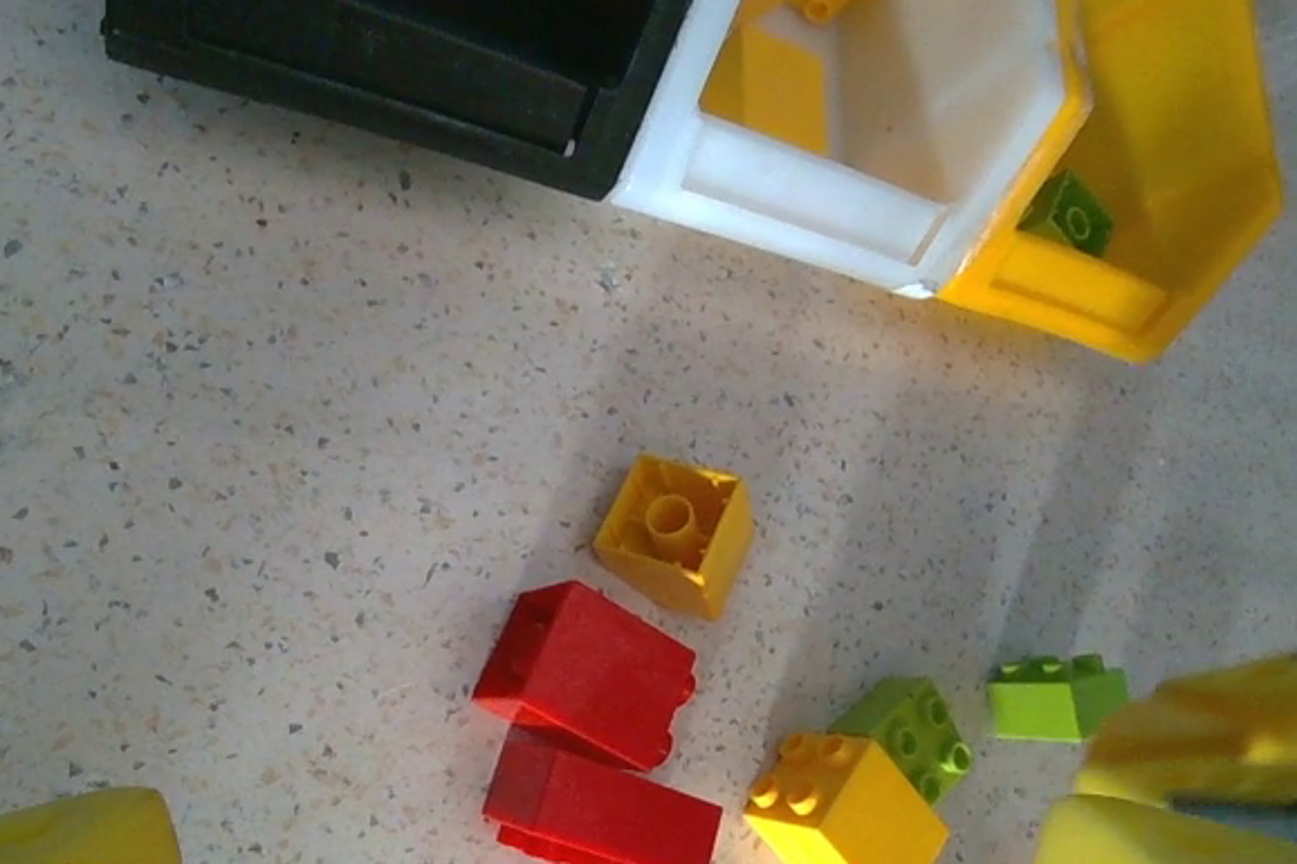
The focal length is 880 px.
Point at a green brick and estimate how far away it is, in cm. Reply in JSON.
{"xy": [905, 732], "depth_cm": 25.8}
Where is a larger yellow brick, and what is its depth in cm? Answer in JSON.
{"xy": [844, 822], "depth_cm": 22.8}
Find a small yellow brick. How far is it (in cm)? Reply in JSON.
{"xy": [678, 532], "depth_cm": 23.1}
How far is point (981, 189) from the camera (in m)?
0.264
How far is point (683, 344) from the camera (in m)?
0.270
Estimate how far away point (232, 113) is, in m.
0.217
